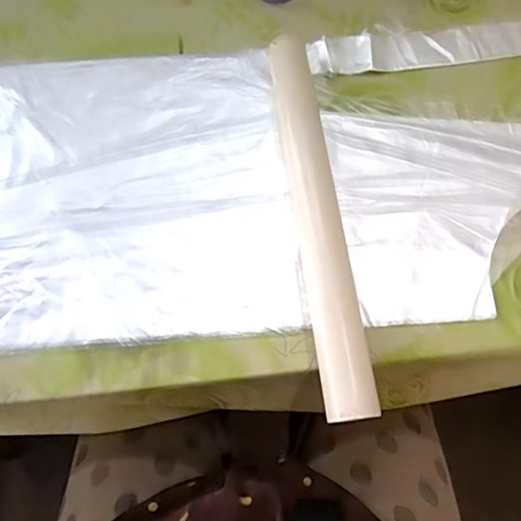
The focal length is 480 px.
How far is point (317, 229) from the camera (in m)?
0.41
